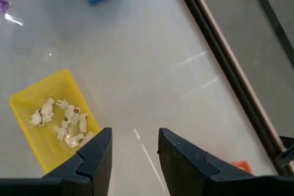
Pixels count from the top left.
gap fingertips the yellow basket at 28,127: 11 inches.
